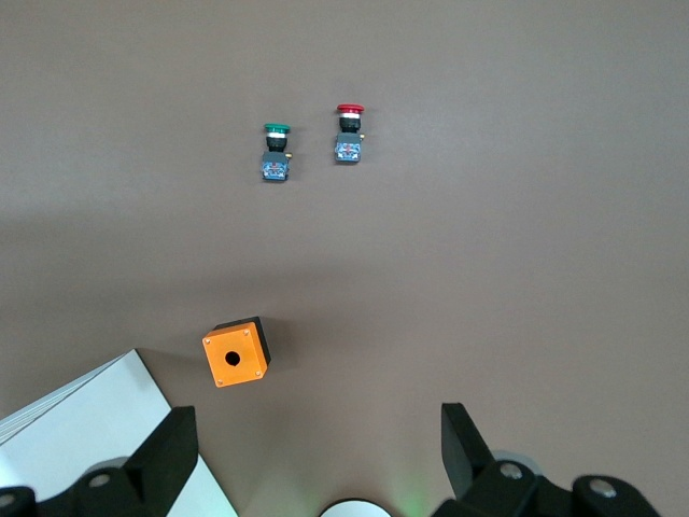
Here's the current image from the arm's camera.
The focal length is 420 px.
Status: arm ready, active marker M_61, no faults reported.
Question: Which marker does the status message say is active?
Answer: M_61

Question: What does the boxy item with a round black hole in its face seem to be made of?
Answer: Probably plastic

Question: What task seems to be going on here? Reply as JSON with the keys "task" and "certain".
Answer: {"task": "possibly picking up or sorting small parts on a flat surface", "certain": false}

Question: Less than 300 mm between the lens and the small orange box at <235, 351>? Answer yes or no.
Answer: no

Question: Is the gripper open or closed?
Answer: Open

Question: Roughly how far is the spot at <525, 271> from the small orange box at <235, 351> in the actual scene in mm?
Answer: Somewhere around 450 mm.

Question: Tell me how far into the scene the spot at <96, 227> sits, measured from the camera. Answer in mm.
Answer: It's about 638 mm away.

